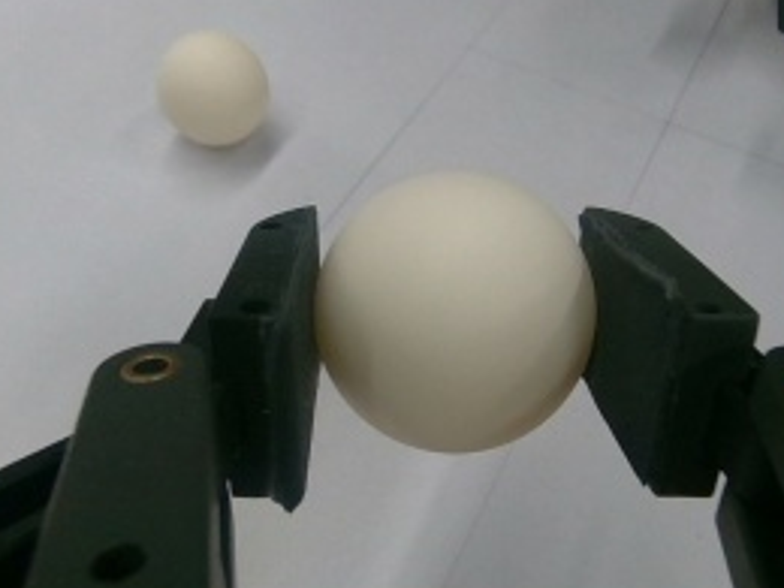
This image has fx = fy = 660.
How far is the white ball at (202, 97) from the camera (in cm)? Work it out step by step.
Actual size ≈ 3.8 cm
Edges: (174, 126), (249, 52)
Size in pixels = sqrt((249 - 174)^2 + (126 - 52)^2) = 105 px
Depth = focal length * actual size / size in pixels = 660 * 3.8 / 105 = 23.9 cm
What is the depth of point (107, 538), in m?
0.053
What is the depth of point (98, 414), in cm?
6.8
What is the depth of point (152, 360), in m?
0.078
